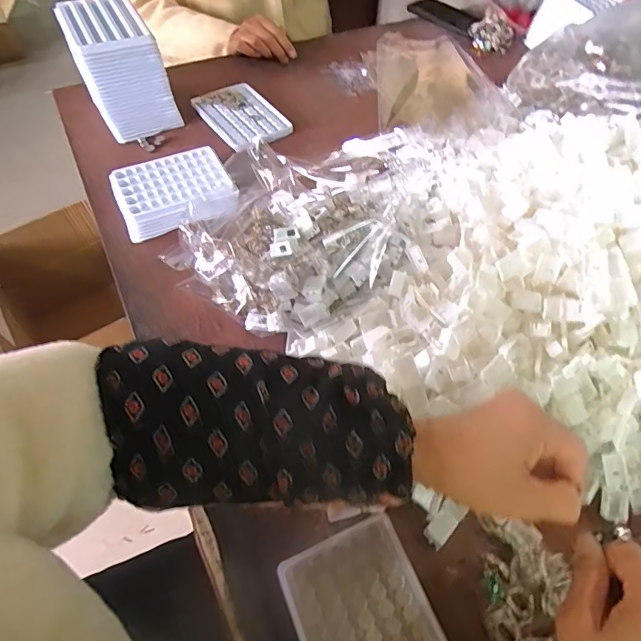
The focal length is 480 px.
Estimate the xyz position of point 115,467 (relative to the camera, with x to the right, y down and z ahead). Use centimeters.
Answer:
(-11.9, 8.6, 29.4)

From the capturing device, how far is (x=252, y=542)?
0.436 meters

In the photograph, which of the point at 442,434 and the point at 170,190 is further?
the point at 170,190

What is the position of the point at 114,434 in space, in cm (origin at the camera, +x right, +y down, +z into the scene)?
(-11.8, 6.5, 28.7)

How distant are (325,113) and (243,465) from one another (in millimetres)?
581

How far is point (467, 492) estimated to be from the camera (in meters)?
0.291

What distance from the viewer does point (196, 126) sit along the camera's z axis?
2.238ft

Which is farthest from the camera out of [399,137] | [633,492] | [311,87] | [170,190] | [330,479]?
[311,87]

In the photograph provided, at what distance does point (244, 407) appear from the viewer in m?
0.292

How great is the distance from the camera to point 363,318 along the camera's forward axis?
1.489 ft

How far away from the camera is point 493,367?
40.7 centimetres

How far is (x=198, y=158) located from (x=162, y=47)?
33.4 cm

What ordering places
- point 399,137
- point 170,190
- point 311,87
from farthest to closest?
point 311,87
point 170,190
point 399,137

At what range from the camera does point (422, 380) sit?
409 mm

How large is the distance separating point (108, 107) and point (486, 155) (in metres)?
0.497

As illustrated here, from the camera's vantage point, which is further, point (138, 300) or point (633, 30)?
point (633, 30)

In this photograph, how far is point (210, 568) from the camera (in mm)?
391

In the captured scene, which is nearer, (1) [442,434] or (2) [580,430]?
(1) [442,434]

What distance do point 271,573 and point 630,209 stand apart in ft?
1.483

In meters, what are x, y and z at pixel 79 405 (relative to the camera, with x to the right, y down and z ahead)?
(-0.136, 0.047, 0.282)

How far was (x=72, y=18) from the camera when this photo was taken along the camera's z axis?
2.086 ft

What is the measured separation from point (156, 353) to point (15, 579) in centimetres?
12.8

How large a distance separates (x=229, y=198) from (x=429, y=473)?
1.290 ft
